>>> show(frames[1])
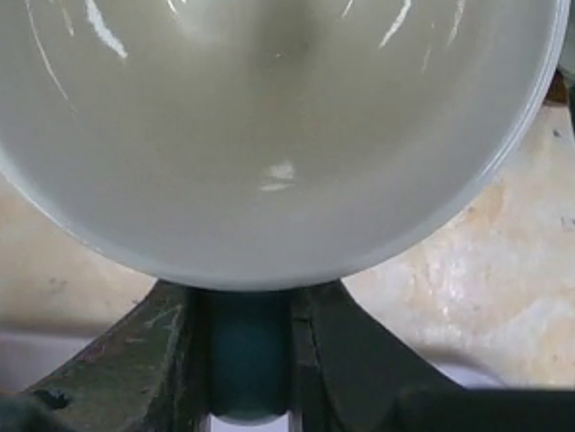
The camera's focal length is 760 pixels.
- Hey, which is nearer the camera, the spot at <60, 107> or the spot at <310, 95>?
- the spot at <60, 107>
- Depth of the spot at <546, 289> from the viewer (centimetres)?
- 30 cm
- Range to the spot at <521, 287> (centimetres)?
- 30 cm
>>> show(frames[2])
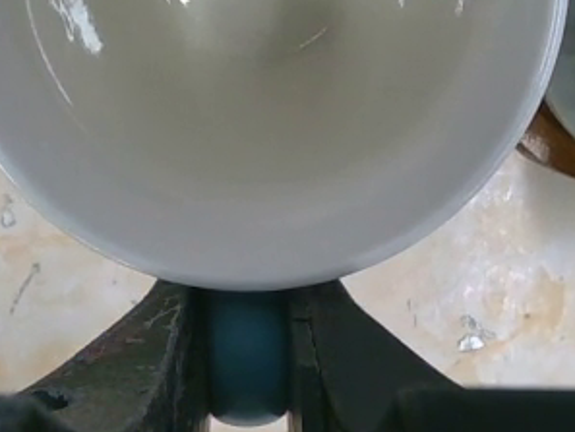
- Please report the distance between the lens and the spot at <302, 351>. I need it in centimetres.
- 9 cm
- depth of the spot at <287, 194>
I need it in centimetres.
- 12 cm
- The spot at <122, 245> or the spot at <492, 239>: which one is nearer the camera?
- the spot at <122, 245>
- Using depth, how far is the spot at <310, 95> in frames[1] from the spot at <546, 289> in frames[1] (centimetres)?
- 20 cm
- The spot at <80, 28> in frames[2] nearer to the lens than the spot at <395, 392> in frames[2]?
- no
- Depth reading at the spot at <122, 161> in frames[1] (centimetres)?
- 11 cm
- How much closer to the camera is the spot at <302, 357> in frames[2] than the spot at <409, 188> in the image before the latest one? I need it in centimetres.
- 2 cm
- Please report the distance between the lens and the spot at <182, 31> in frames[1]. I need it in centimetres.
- 13 cm
